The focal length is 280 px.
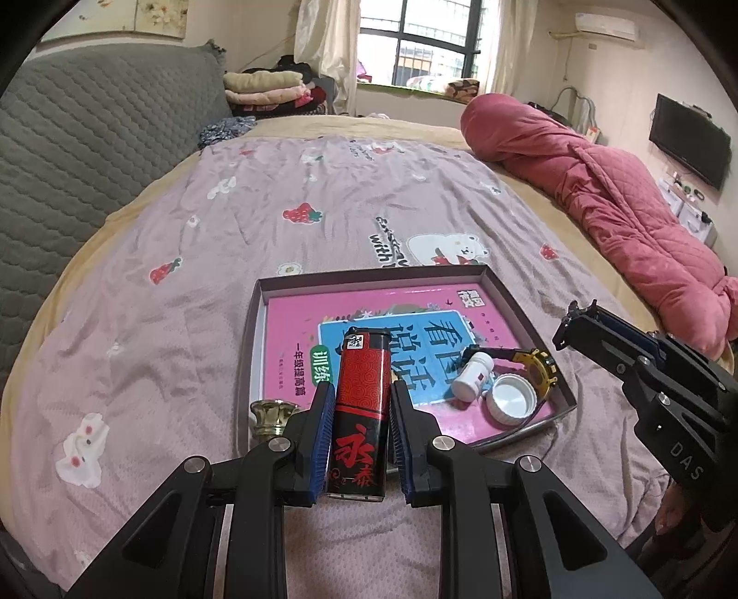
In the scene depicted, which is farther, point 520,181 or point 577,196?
point 520,181

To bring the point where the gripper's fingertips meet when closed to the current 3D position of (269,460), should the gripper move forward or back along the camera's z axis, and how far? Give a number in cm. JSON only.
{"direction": "back", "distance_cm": 6.0}

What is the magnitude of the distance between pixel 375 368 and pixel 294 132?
1241 millimetres

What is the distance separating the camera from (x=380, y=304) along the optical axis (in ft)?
1.097

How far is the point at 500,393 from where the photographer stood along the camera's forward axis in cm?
24.4

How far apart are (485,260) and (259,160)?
0.622 metres

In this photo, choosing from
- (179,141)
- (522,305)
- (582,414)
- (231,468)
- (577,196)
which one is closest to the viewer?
(231,468)

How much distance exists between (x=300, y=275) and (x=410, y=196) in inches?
13.95

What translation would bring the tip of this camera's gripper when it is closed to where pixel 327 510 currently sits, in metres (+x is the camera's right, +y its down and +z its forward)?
(-0.028, 0.116, 0.052)

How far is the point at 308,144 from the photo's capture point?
0.768 metres

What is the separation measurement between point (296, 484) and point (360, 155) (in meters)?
0.841

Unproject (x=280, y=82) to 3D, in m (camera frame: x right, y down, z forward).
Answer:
(-0.501, -1.402, 1.223)

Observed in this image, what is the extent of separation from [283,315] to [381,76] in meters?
3.484

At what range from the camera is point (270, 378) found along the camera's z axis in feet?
0.840

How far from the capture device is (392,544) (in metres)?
0.166

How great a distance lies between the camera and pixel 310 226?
0.457 m

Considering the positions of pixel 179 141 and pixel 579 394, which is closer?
pixel 579 394

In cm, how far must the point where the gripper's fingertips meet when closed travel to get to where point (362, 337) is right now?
2.5

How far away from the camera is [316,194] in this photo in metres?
0.530

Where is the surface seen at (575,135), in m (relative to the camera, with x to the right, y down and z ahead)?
(0.760, -0.649, 0.649)

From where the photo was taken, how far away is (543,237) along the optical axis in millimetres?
518

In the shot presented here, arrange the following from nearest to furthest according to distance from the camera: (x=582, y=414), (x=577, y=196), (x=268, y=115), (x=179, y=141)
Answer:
(x=582, y=414) < (x=577, y=196) < (x=179, y=141) < (x=268, y=115)

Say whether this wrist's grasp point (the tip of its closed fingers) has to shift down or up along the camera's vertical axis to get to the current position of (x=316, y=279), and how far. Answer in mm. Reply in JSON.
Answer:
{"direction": "up", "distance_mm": 77}

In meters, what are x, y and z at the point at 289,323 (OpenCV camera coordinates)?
(-0.082, 0.008, 0.306)

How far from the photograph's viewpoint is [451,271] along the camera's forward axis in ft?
1.174

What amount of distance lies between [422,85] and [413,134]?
7.898 feet
